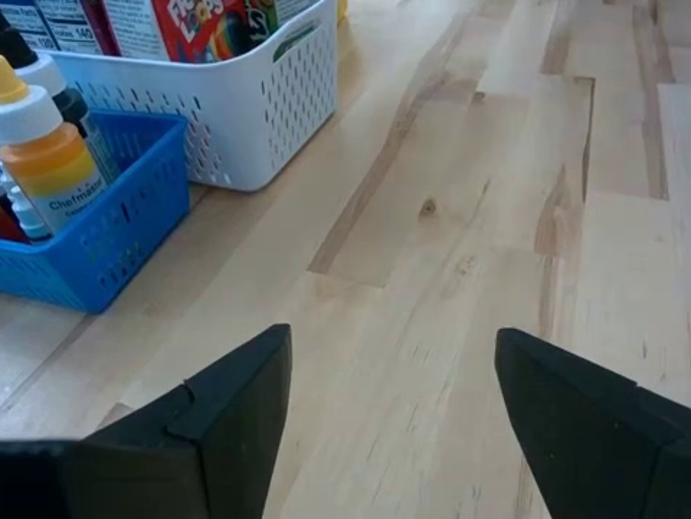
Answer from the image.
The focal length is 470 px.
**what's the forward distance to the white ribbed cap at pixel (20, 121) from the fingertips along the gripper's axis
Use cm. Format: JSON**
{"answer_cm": 10.4}

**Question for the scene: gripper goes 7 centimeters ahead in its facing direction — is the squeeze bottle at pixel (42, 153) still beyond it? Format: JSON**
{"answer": true}

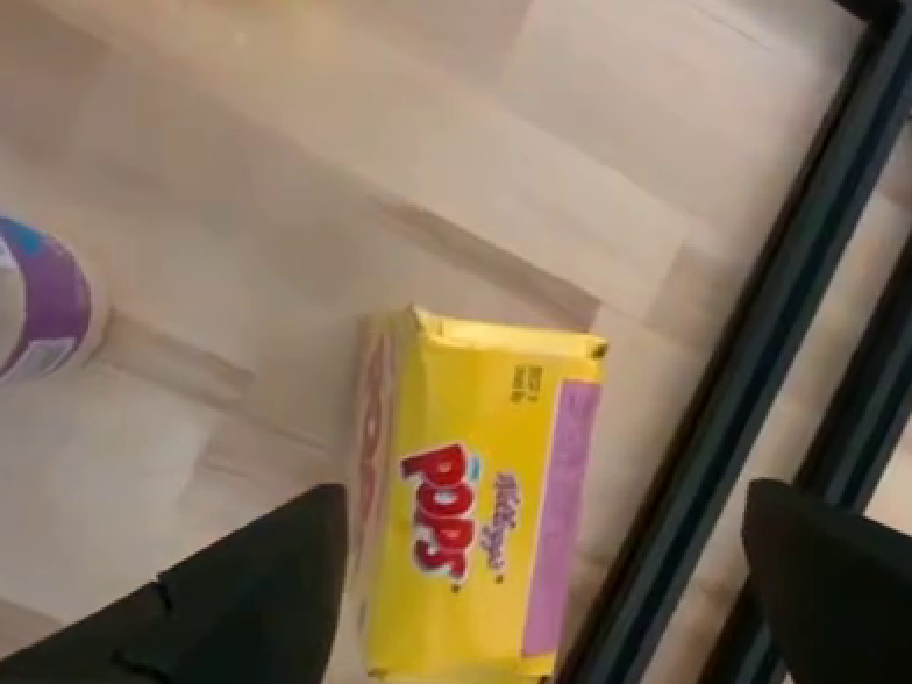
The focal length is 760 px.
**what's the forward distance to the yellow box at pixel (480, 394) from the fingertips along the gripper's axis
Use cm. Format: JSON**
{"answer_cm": 3.5}

